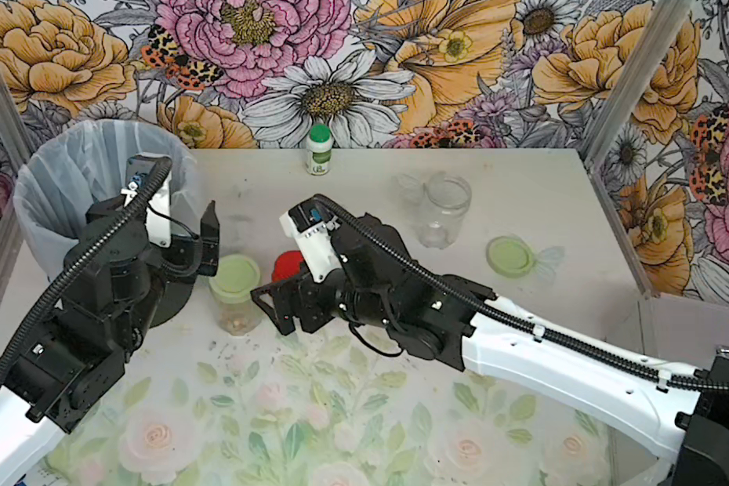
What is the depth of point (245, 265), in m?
0.90
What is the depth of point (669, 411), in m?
0.44
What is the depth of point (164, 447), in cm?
86.3
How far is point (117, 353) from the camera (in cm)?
50.3
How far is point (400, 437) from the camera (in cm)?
87.1
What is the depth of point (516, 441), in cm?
86.9
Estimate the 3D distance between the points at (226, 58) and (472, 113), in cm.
50.6
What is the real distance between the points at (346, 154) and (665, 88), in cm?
58.9
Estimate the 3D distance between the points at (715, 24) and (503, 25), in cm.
31.3
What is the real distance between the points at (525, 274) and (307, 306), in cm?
54.4
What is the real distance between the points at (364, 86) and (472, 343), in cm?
71.1
